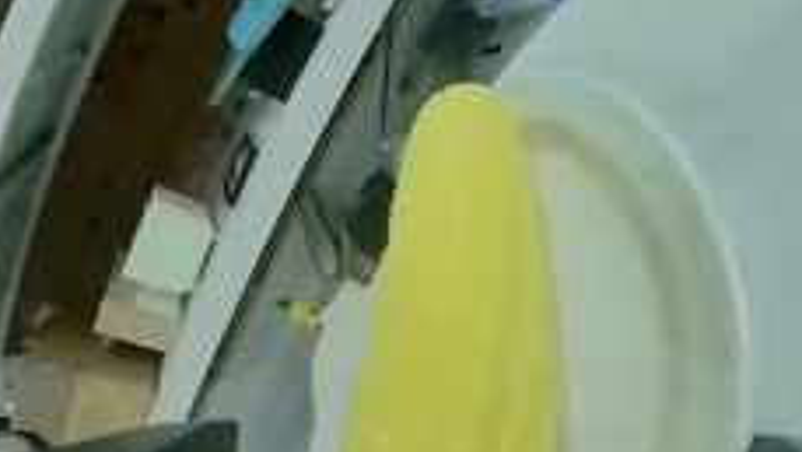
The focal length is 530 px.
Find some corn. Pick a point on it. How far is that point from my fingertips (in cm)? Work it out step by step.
Where the fingertips would meet: at (446, 432), depth ≈ 10.7 cm
Corn: at (478, 373), depth ≈ 10.9 cm
Ahead = object depth - fingertip depth = 10.9 - 10.7 = 0.2 cm
Right of the fingertips ≈ 0.7 cm
Down from the fingertips ≈ -1.2 cm
Total distance = √(ahead² + right² + down²) = √(0.2² + 0.7² + (-1.2)²) = 1.4 cm
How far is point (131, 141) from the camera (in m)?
1.197
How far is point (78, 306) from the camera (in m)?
0.878
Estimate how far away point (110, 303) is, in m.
0.777
